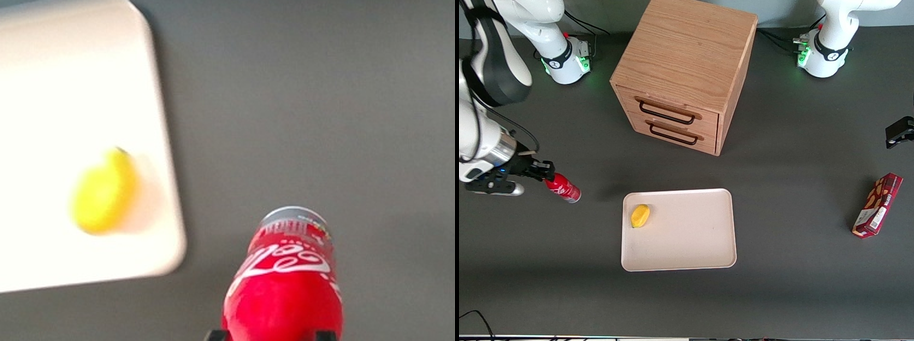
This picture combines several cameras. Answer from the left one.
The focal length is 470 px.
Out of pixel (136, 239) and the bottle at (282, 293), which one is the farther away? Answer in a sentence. The more distant is pixel (136, 239).
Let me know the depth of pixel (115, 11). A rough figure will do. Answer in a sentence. Pixel (115, 11) sits about 18 inches away.
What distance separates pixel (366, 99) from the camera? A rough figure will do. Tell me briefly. Around 16 inches.
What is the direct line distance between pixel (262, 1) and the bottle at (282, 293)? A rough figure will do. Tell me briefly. About 13 inches.
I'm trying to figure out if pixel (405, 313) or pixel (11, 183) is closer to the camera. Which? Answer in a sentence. It's pixel (405, 313).
